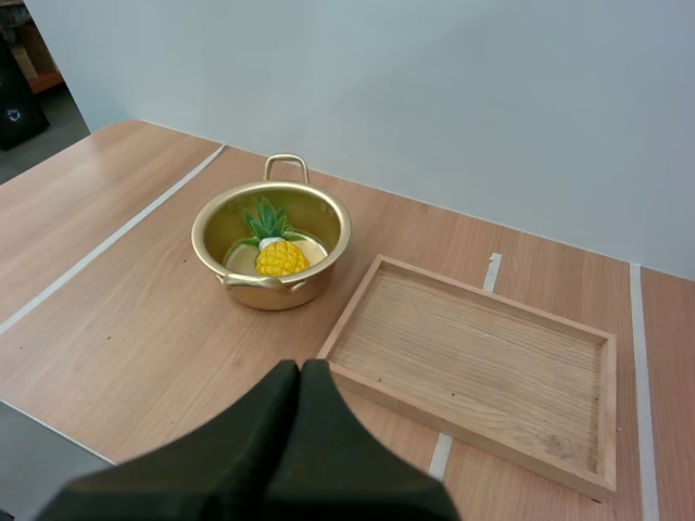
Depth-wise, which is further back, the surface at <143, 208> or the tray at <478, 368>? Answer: The surface at <143, 208>.
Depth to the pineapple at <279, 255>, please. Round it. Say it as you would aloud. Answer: Forty-three centimetres.
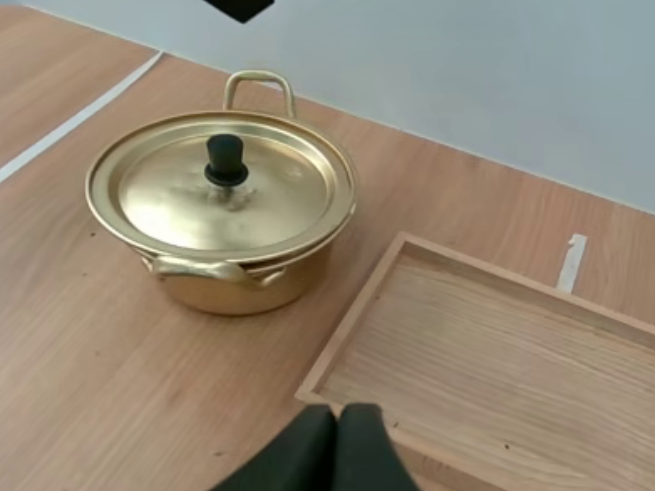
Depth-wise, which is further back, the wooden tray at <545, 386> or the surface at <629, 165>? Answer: The surface at <629, 165>.
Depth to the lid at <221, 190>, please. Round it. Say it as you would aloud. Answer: Forty-three centimetres.
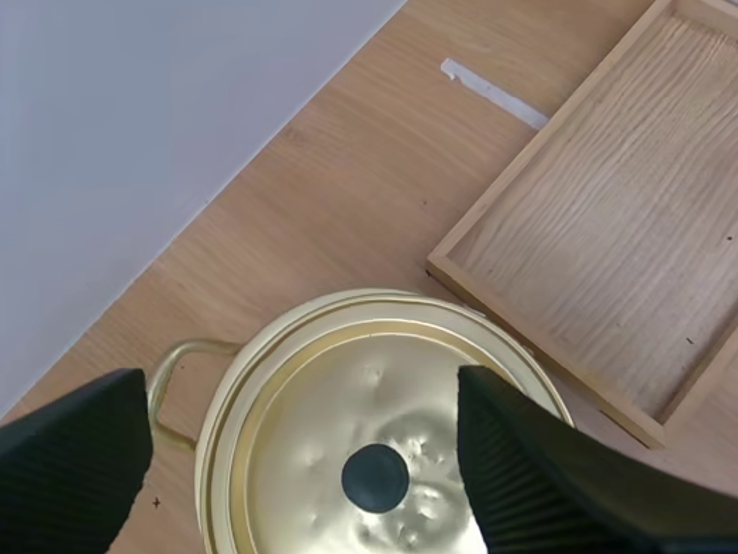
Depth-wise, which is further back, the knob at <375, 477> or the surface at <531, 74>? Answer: The surface at <531, 74>.
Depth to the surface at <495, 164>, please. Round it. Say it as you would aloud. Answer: Thirty-six centimetres.
